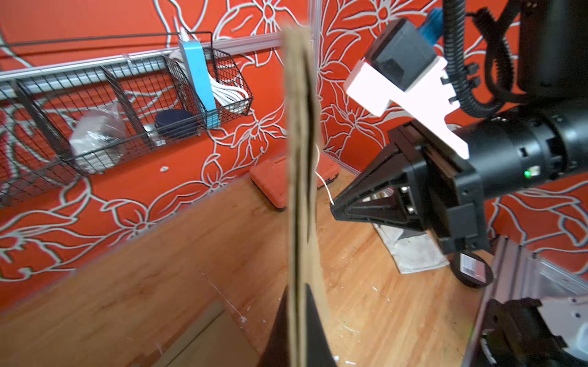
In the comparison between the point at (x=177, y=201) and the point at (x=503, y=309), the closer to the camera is the point at (x=503, y=309).
